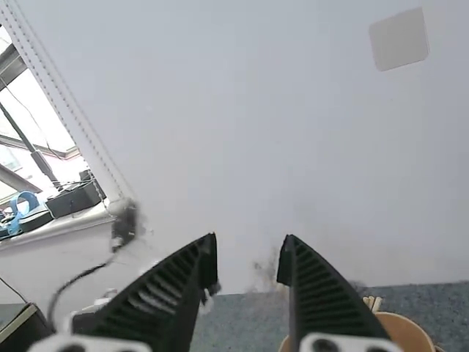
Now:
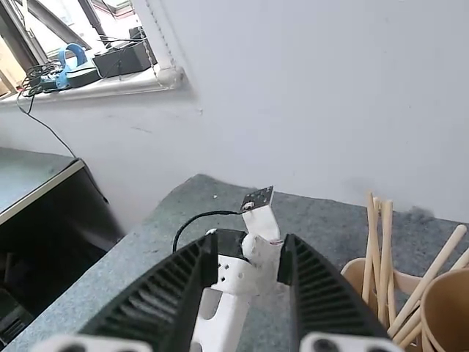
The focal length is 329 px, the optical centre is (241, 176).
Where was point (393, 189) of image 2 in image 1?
hidden
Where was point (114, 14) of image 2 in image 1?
[63, 158]
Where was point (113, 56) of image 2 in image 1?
[65, 197]
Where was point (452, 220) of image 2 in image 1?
[381, 286]
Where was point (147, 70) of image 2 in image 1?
[98, 204]
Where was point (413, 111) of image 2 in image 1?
[319, 202]
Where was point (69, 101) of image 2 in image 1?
[22, 245]
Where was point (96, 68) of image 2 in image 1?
[48, 210]
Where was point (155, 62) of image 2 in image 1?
[105, 197]
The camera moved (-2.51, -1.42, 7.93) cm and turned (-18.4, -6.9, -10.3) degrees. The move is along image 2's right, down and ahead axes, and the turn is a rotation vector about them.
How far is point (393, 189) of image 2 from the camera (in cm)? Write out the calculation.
Match in image 1: hidden, so can't triangulate
Depth by eye ≈ 50.1 cm
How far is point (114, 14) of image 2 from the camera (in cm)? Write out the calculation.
Match in image 1: (63, 158)
Lens distortion: small
Corrected for the turn = (63, 158) rotated by (18.4, 6.9, 10.3) degrees = (114, 21)
Disparity in y = 21 - 14 = 7 px, too small to triangulate
Depth by eye ≈ 122.7 cm
